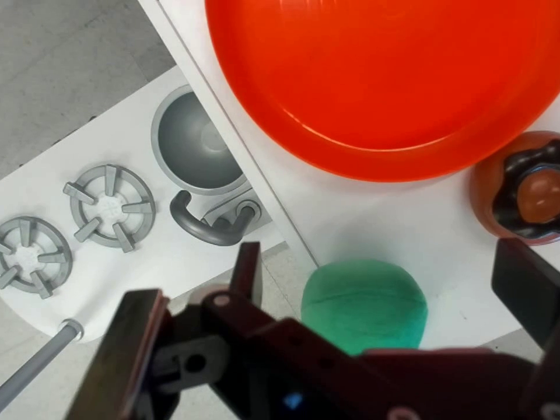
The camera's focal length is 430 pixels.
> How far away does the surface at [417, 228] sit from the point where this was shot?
I'd estimate 24.6 centimeters.
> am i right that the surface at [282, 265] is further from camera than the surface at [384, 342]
Yes
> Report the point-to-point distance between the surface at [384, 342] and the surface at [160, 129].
roughly 52.7 centimeters
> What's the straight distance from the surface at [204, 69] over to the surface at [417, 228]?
They're about 15.1 centimeters apart.
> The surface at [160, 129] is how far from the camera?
About 63.5 centimeters from the camera.
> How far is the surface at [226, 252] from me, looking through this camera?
Maybe 67.4 centimeters.
